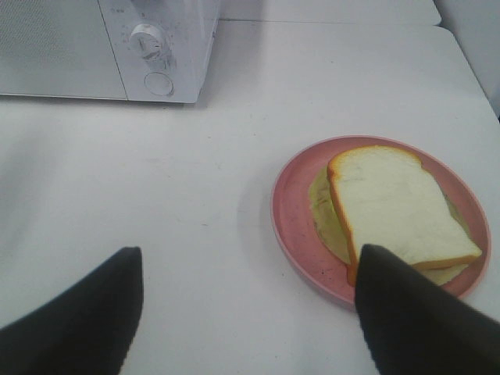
The pink round plate at (292, 212) lies ahead of the gripper tips, along the gripper axis, by 27 centimeters.
Distance from the fingertips to the sandwich at (394, 212): 28 centimeters.
Measured sideways from the fingers, the position of the pink round plate at (292, 212) is 5 centimeters to the right.
